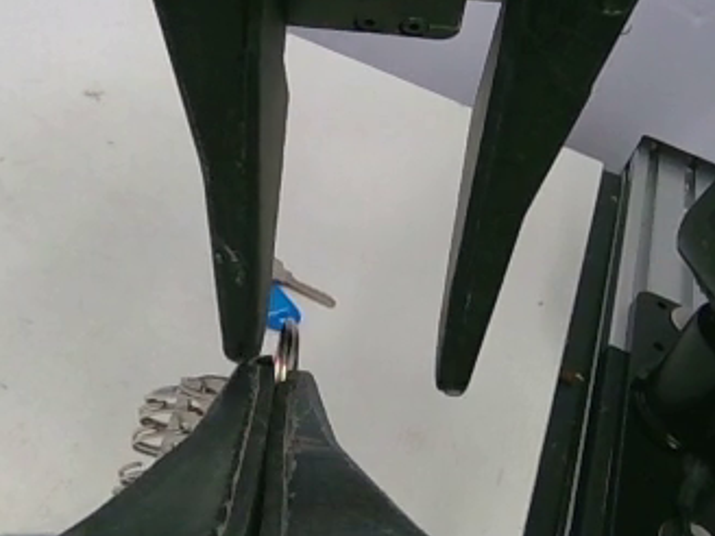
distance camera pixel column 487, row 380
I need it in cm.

Pixel column 487, row 380 sits about 43.2 centimetres away.

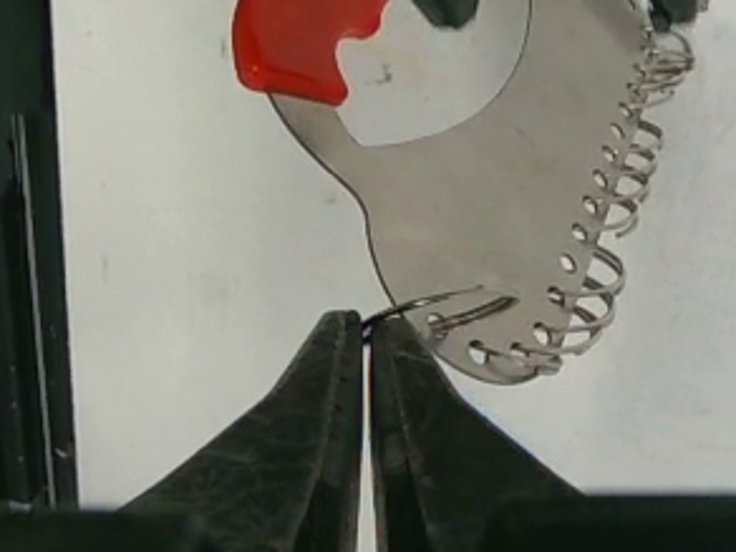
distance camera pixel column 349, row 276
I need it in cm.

Pixel column 349, row 276 sits about 33.0 centimetres away.

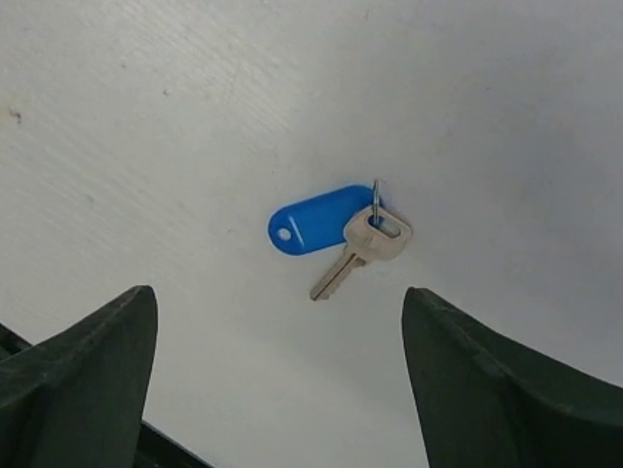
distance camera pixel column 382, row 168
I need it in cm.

Pixel column 382, row 168 sits about 22.3 centimetres away.

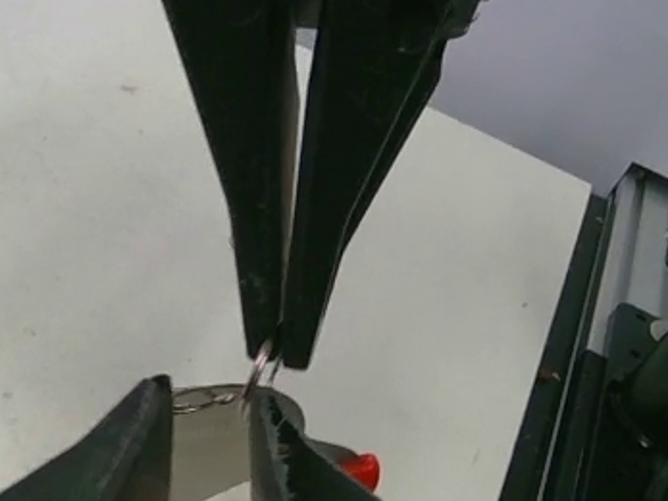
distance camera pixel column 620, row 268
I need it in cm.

Pixel column 620, row 268 sits about 55.6 centimetres away.

